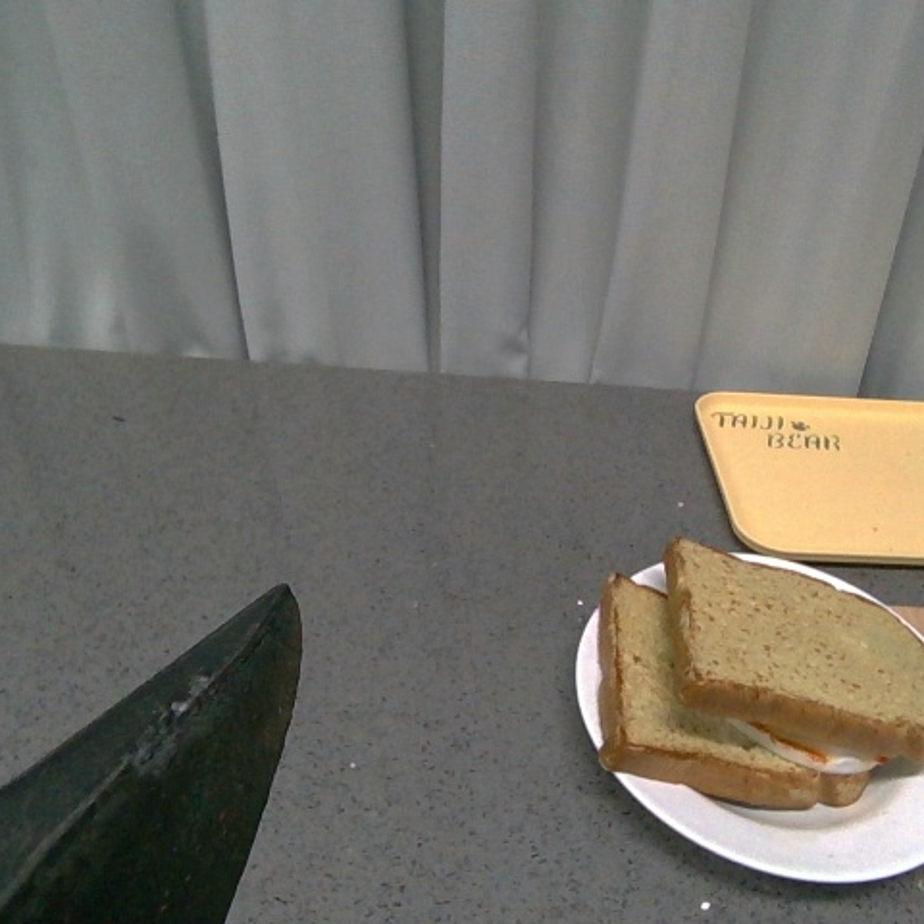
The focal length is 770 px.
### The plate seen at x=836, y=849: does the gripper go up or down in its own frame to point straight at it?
down

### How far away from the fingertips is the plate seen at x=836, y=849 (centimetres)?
29.2 centimetres

